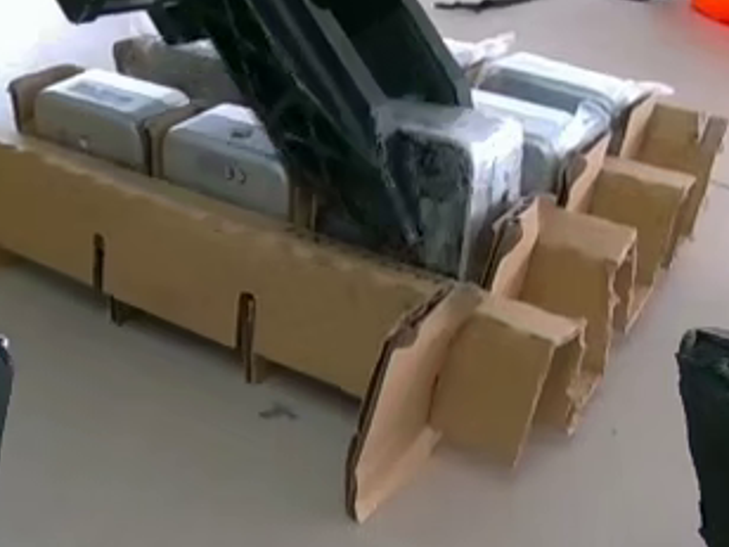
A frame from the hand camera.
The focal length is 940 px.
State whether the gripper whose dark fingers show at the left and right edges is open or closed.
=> The gripper is open.
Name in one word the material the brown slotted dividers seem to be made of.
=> Cardboard
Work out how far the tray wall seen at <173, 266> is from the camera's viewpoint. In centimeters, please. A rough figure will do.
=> 22cm.
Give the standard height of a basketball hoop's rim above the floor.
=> 10 feet (about 3.05 m)
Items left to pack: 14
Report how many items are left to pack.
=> 14 items
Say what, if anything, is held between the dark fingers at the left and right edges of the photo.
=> Those fingers don't appear to be holding anything.
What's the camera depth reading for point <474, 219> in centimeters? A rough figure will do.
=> 20cm.
